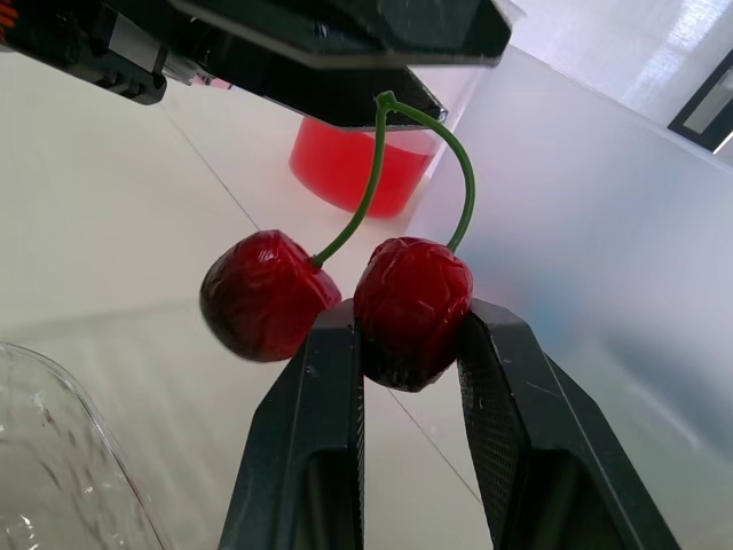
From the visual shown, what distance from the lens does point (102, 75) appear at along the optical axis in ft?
0.362

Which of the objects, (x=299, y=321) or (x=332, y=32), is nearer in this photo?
(x=332, y=32)

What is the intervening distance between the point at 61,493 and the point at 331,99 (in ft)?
0.652

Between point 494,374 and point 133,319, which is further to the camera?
point 133,319

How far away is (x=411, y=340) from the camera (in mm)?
82

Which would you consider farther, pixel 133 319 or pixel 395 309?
pixel 133 319

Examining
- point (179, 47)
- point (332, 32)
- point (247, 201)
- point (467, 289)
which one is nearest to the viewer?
point (332, 32)

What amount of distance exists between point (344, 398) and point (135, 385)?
0.221 meters

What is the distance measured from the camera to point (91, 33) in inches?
3.96

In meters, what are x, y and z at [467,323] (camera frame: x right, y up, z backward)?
(0.018, -0.009, -0.083)

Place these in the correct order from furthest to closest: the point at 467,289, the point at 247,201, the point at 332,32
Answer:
the point at 247,201, the point at 467,289, the point at 332,32

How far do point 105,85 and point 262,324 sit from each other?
78 millimetres

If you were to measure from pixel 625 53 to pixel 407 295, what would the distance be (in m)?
0.749

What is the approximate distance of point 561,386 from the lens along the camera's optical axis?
0.064 m

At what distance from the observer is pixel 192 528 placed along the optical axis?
19.7cm

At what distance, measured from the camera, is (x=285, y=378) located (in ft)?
0.219

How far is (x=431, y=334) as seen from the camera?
0.081 m

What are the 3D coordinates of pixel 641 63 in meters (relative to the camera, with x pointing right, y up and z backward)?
(0.393, 0.303, -0.637)

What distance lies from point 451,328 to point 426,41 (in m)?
0.048

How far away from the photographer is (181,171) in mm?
431

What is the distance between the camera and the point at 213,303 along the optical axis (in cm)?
9.7

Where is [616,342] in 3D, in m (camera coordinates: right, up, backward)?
(0.167, -0.045, -0.300)

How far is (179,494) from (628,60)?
0.764 m
